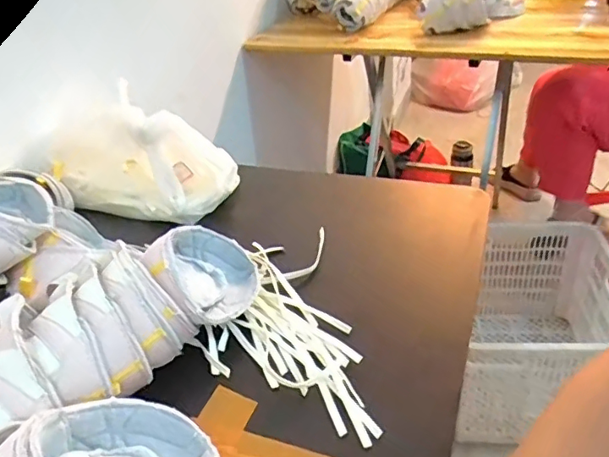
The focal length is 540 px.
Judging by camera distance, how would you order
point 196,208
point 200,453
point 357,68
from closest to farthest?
point 200,453 → point 196,208 → point 357,68

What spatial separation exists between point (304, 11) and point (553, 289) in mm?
1001

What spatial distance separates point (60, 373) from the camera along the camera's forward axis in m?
0.399

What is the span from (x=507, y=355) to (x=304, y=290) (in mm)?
663

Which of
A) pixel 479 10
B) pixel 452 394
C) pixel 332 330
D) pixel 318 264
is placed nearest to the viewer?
pixel 452 394

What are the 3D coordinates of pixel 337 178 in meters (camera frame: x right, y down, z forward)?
(0.046, -0.068, 0.752)

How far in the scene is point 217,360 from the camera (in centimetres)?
49.0

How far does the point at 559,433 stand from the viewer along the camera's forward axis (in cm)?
25.8

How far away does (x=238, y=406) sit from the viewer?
17.96 inches

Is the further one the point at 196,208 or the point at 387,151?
the point at 387,151

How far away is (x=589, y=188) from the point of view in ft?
6.510

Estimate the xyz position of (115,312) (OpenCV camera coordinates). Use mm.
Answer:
(-152, 68, 436)

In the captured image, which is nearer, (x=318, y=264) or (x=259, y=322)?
(x=259, y=322)

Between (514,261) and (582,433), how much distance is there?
1287mm

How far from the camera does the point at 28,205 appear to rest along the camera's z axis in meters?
0.559

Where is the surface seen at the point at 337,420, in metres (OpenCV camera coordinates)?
(0.027, 0.153, 0.435)

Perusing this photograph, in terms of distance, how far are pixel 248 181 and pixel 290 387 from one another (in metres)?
0.369

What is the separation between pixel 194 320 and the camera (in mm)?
489

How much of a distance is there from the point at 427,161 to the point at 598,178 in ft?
1.950

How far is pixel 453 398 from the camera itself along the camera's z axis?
44.0 cm

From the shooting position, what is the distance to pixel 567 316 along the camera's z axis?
1469 millimetres

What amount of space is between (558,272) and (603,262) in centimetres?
19.1

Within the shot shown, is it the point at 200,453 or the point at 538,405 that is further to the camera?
the point at 538,405
